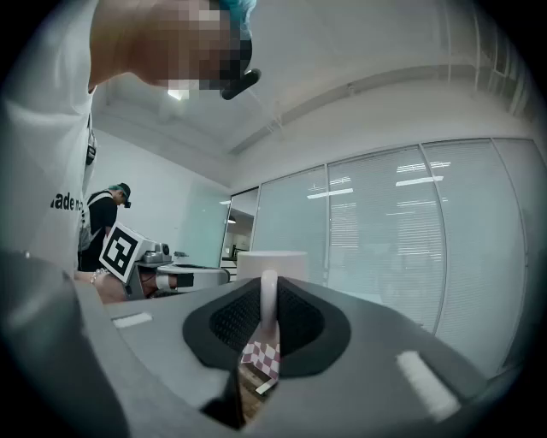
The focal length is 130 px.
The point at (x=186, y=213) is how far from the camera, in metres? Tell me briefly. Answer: Maybe 2.23 metres.
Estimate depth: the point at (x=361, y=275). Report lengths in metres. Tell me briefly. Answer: Close to 1.06 metres.
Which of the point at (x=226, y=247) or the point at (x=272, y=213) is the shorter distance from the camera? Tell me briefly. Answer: The point at (x=272, y=213) sits closer.
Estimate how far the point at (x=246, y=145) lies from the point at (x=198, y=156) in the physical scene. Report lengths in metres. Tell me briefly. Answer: It comes to 1.21 metres.
